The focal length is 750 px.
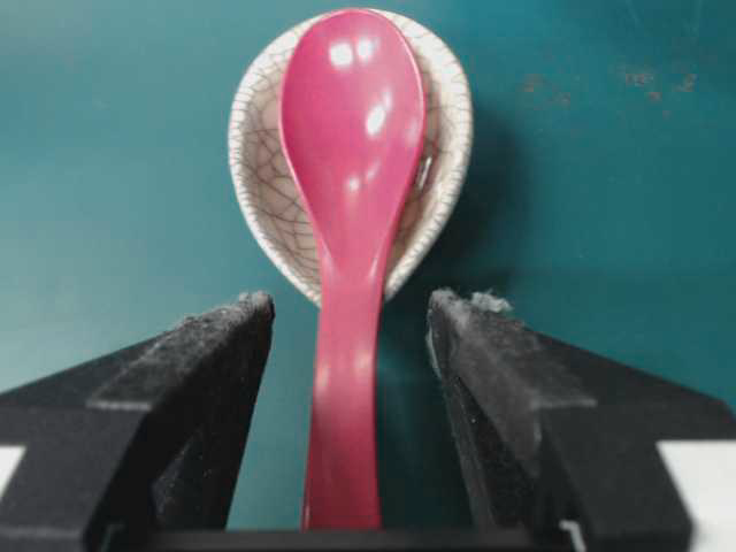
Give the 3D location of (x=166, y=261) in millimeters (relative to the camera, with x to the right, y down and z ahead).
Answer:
(-56, -7, 211)

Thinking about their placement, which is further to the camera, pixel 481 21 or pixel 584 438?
pixel 481 21

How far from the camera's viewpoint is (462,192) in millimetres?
208

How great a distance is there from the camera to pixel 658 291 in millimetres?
188

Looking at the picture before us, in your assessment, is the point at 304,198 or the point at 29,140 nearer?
the point at 304,198

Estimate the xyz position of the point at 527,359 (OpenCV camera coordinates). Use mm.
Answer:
(24, 10, 108)

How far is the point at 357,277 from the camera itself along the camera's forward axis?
17.3 cm

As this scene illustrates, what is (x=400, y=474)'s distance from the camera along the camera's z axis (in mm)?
176

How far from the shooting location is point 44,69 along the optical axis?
25.2cm

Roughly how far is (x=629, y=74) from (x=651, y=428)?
16.3cm

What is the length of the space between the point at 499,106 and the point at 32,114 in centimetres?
15.0

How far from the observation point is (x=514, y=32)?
23.2cm

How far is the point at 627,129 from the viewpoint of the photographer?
0.210 m

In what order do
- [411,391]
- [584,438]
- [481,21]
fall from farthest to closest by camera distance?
[481,21], [411,391], [584,438]

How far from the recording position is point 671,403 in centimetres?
8.8

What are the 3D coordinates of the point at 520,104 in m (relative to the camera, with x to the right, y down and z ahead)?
(0.046, -0.054, 0.219)

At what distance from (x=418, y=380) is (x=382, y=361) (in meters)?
0.010

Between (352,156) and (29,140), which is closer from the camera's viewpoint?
(352,156)

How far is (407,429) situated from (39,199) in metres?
0.133

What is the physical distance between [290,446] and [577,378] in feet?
0.327

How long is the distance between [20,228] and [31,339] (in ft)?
0.126

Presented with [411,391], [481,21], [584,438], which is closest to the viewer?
[584,438]

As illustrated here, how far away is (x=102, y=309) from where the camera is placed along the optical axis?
0.206 m
